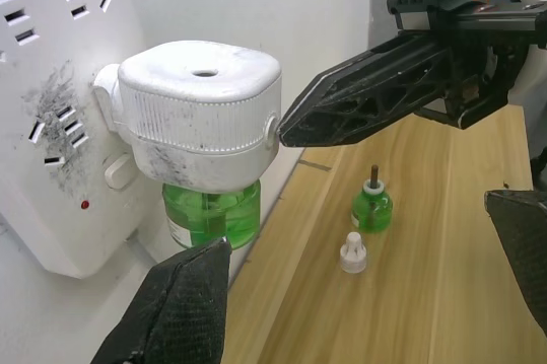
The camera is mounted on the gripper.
Please report the distance between the lens and the small white cap near column 353, row 253. [m] Leave out the unit.
0.387
Width of the small white cap near column 353, row 253 please. [m] Leave out the unit.
0.026
Quick question, how long is the small white cap near column 353, row 253? [m] Leave out the unit.
0.040
